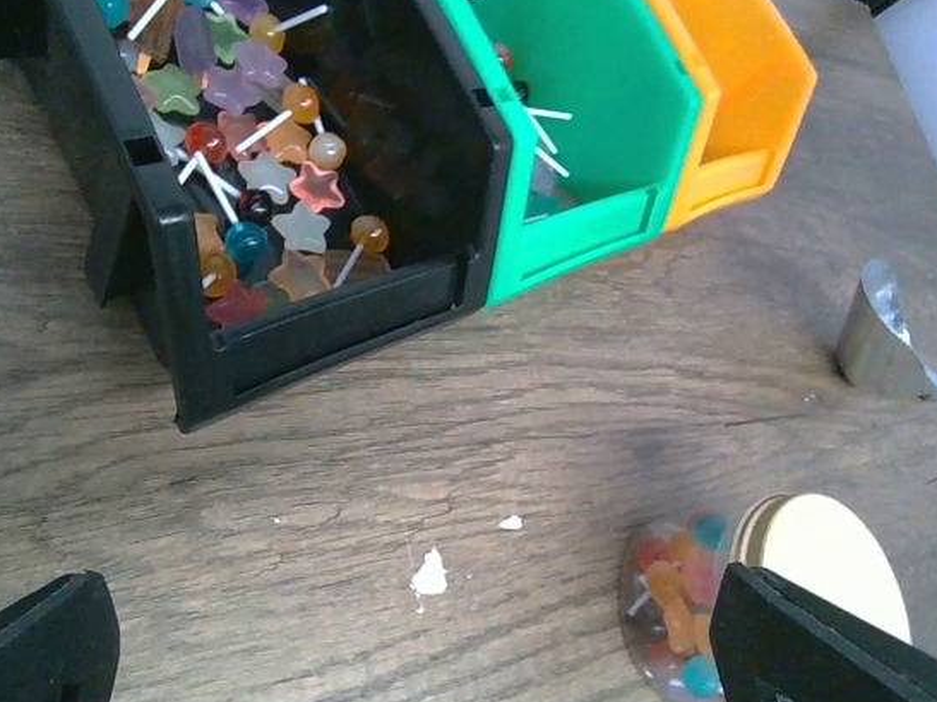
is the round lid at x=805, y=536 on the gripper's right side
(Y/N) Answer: Y
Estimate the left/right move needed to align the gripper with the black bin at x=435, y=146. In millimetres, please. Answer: 8 to the right
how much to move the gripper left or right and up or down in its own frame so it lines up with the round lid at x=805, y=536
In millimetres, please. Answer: 141 to the right and 85 down
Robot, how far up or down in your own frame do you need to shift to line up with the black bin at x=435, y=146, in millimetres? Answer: 43 up
